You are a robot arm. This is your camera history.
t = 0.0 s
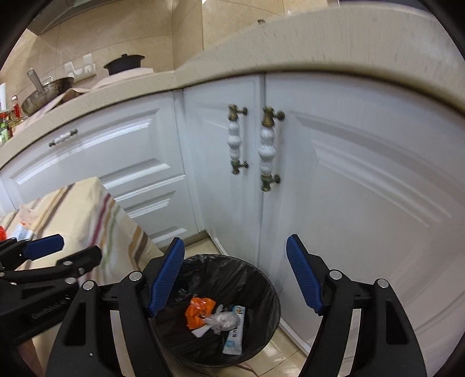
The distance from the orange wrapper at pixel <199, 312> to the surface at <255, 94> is 45.3 centimeters.
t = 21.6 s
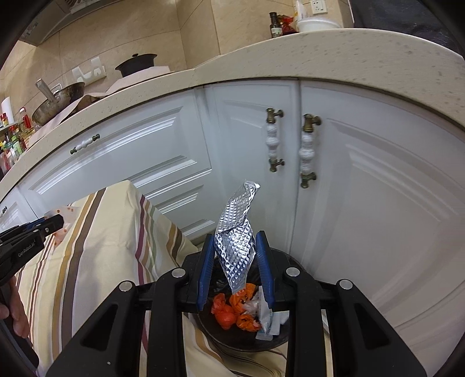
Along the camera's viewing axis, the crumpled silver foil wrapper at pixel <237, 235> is 11.9 centimeters out.
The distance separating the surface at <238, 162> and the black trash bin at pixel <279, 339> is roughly 49.5 centimeters.
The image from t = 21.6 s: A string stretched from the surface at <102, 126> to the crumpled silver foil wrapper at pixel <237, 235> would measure 55.7 centimeters.
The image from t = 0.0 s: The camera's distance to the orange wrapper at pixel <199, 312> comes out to 34.9 centimeters.
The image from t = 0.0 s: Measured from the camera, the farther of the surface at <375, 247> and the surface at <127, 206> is the surface at <127, 206>.
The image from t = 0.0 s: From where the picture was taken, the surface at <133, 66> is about 53.5 centimeters away.
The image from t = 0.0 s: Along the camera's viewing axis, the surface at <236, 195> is 40.6 centimeters out.
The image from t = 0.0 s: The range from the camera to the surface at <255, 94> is 22.9 centimeters.
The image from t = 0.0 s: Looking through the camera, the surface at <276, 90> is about 20.0 centimeters away.
